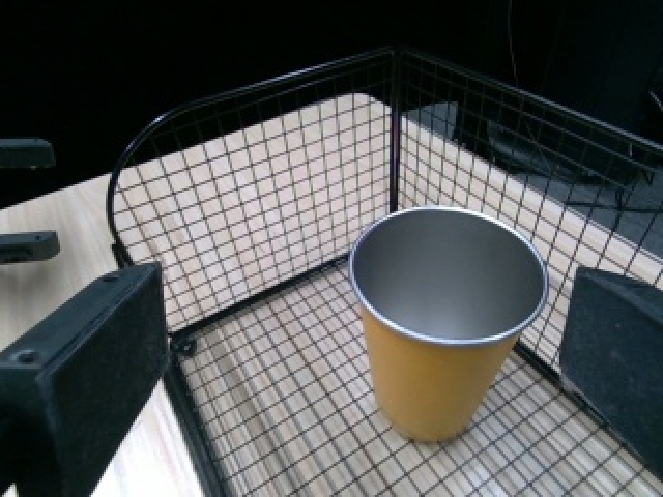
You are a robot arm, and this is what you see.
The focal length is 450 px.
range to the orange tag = Not in the image
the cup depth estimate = 27.1 cm
